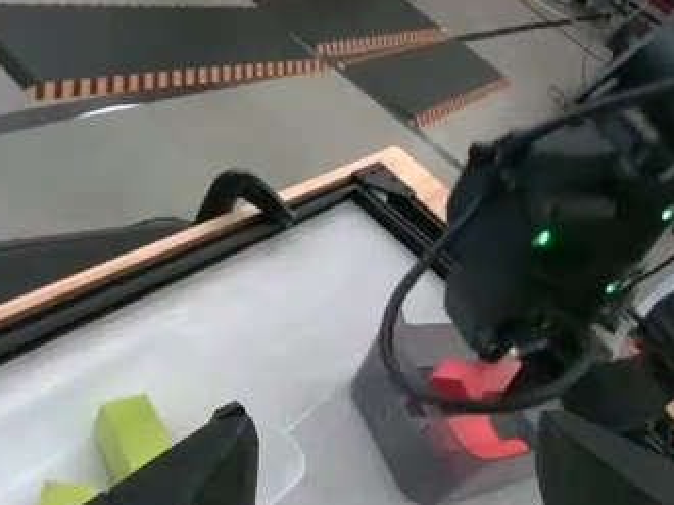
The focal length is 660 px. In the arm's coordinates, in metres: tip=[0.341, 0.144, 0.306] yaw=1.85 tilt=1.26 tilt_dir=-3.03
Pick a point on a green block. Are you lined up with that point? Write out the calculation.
Green block: at (133, 436)
Where the gripper would land if lowered vertically: below the picture
Gap right in the picture ≈ -0.022 m
Gap up in the picture ≈ 0.183 m
Picture right, in the arm's axes = (cos(yaw), sin(yaw)) = (cos(1.85), sin(1.85)) = (-0.276, 0.961)
Picture up, in the arm's axes = (-sin(yaw), cos(yaw)) = (-0.961, -0.276)
Move = gap right × picture right + gap up × picture up = -0.022 × (-0.276, 0.961) + 0.183 × (-0.961, -0.276) = (-0.170, -0.072) m
New position = tip + move = (0.341, 0.144) + (-0.170, -0.072) = (0.171, 0.072) m
Length of the move = √((-0.170)² + (-0.072)²) = 0.185 m
Lined up (within 0.02 m)? 0.185 ≥ 0.02, so no
